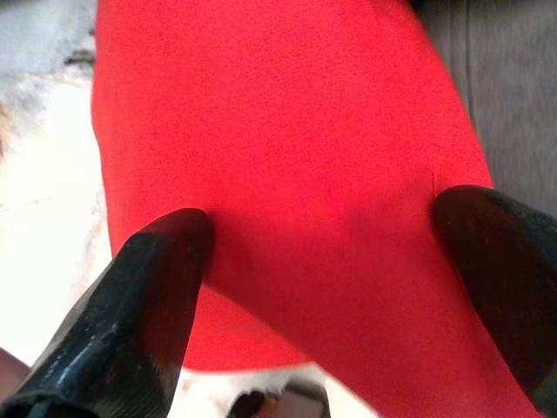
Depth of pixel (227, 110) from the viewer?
about 10.8 centimetres
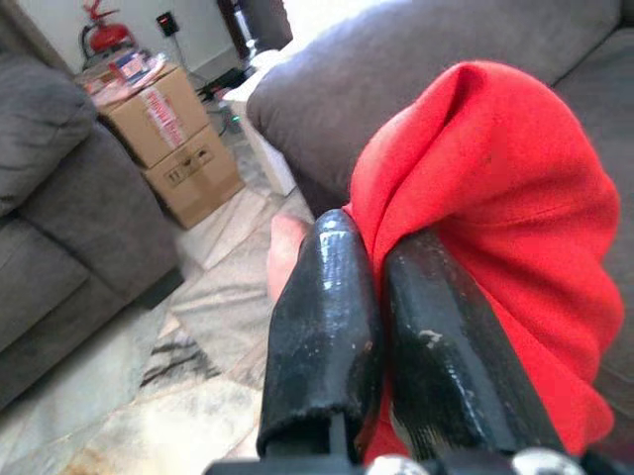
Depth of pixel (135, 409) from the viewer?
about 85.9 centimetres
